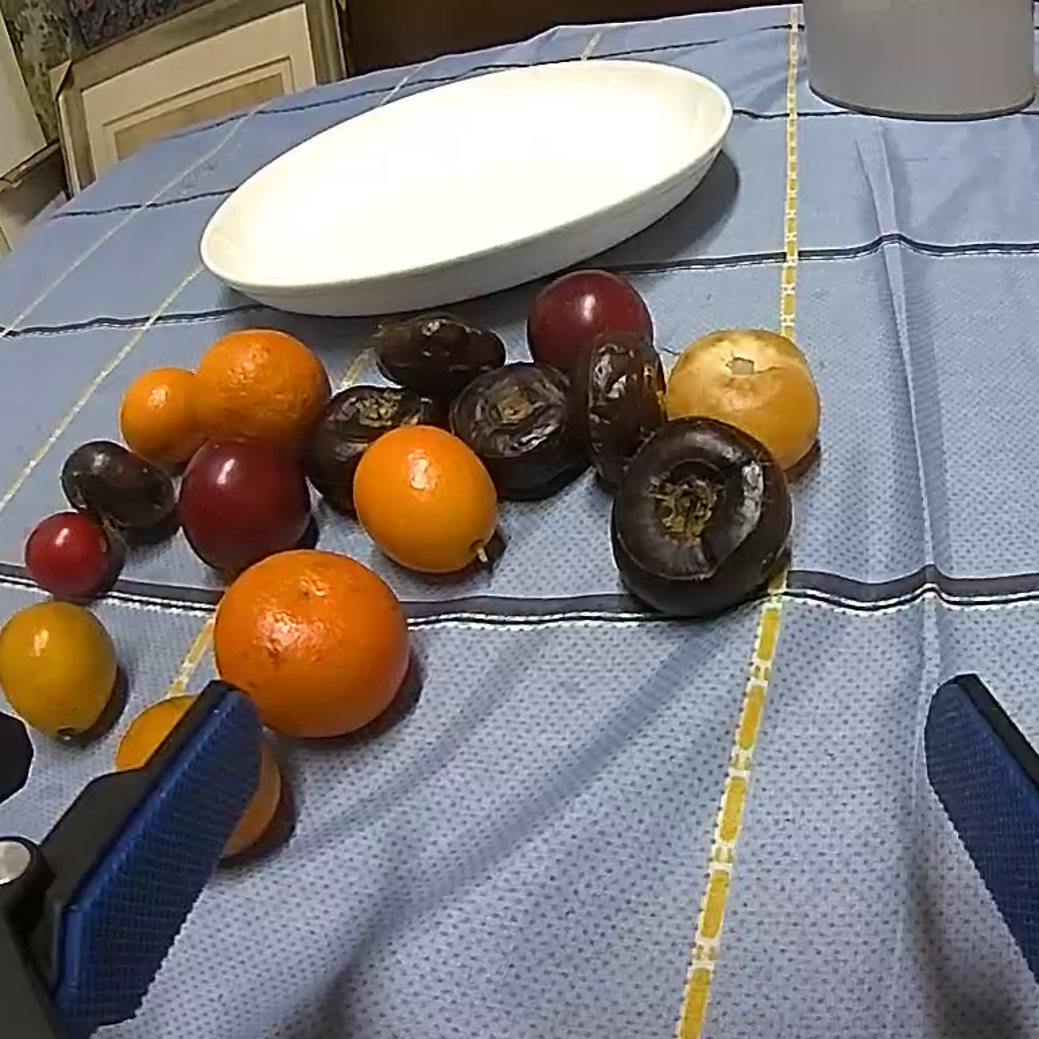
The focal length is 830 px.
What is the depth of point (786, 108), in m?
0.435
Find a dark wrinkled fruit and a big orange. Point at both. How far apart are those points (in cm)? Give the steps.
Dark wrinkled fruit: pixel (700, 504), depth ≈ 18.8 cm
Big orange: pixel (258, 383), depth ≈ 24.0 cm
Offset in the image plane ≈ 13.2 cm
Depth offset = 24.0 - 18.8 = 5.2 cm
Distance = √(offset in the image plane² + depth offset²) = √(13.2² + 5.2²) = 14.2 cm
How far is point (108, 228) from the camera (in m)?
0.530
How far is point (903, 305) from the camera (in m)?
0.268
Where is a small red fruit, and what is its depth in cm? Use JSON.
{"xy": [70, 554], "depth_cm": 22.6}
